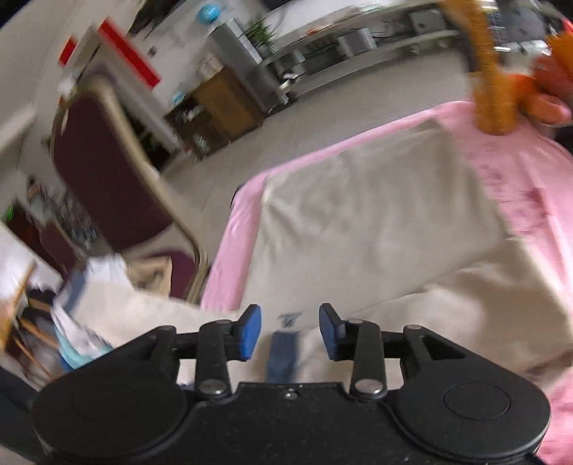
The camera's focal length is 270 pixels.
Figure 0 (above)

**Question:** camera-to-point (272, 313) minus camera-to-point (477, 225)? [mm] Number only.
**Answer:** 97

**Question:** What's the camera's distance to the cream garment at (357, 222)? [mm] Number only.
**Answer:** 394

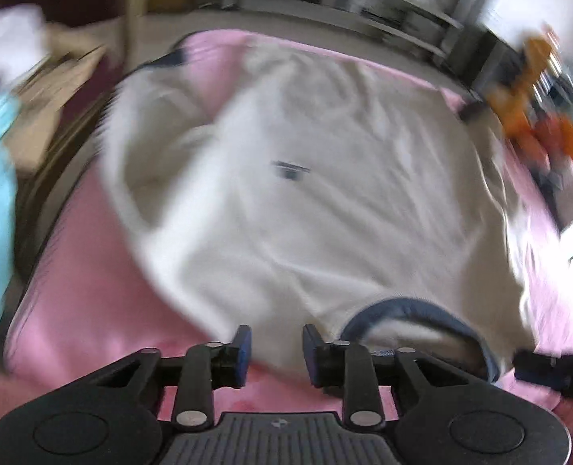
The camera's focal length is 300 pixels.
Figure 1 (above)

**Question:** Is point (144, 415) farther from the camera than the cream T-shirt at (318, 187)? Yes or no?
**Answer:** No

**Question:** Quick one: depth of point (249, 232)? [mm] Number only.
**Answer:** 232

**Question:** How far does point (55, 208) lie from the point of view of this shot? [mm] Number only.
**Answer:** 209

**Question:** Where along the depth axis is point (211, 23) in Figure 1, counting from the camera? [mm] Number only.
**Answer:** 1507

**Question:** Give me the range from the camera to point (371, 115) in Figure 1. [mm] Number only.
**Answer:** 383

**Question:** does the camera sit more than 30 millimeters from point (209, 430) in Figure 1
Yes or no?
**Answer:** Yes

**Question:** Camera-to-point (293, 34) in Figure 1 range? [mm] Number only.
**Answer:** 1582

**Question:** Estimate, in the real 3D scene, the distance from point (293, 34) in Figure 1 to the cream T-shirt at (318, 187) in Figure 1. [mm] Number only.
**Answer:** 1780

